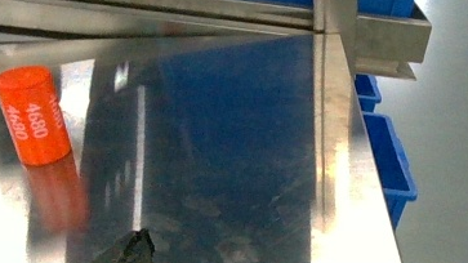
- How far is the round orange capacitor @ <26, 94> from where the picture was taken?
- 44.6 cm
